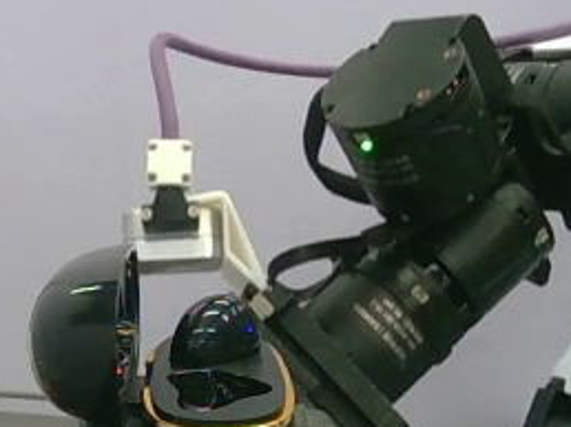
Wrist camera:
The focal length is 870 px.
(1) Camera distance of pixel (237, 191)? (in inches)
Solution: 34.4 in
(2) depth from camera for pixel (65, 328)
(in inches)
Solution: 4.9 in
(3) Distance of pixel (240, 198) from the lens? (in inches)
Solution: 34.4 in
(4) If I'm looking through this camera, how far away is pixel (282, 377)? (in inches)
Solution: 5.3 in
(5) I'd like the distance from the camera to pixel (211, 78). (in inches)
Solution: 34.0 in
